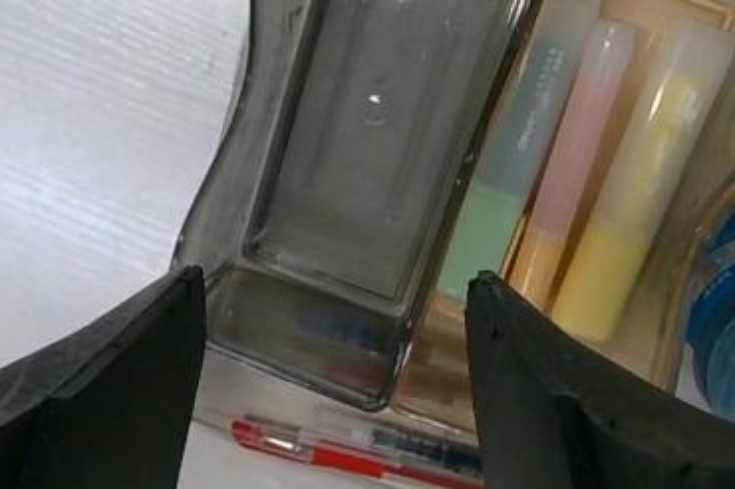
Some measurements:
the box seen at (388, 10) along-axis offset from the fingertips: 14.5 centimetres
the box seen at (388, 10) horizontal side vs hand: right
